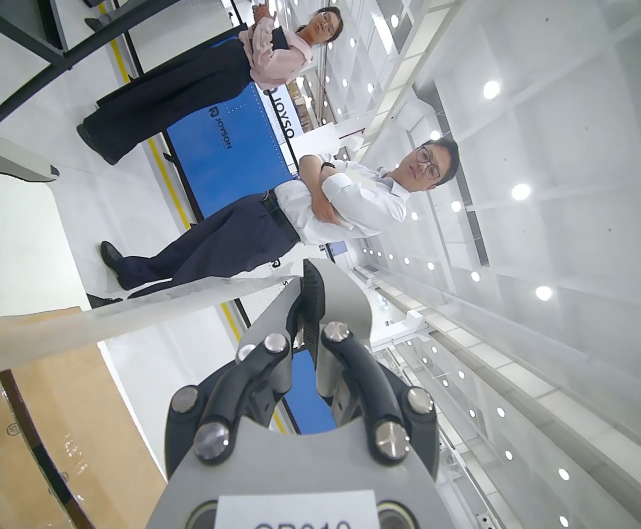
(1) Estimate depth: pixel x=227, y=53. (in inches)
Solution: 46 inches
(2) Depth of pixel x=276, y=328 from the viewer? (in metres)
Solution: 0.09 metres
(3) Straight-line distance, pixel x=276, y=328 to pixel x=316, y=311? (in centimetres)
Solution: 2 centimetres
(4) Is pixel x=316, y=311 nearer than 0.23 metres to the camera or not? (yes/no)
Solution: Yes
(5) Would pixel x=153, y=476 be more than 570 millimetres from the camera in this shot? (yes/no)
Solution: No
